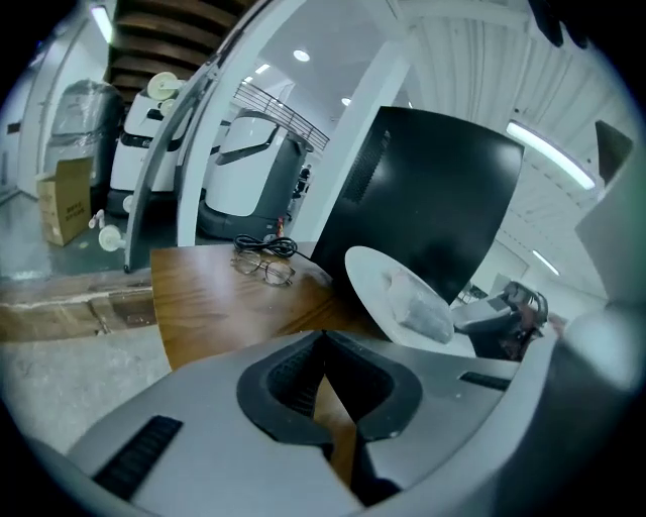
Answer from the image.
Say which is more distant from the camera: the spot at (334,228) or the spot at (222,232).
the spot at (222,232)

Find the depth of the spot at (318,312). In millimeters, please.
310 millimetres

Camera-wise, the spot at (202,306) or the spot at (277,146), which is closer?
the spot at (202,306)

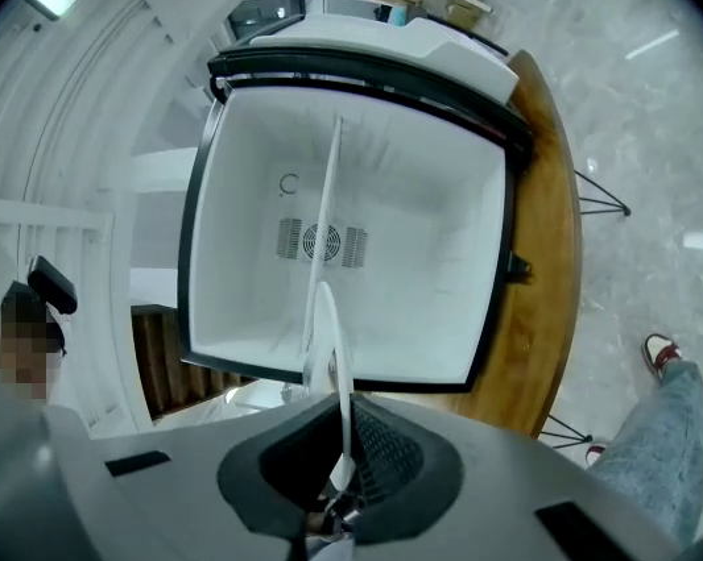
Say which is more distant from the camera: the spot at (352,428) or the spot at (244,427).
the spot at (352,428)

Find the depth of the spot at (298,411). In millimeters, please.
73 millimetres

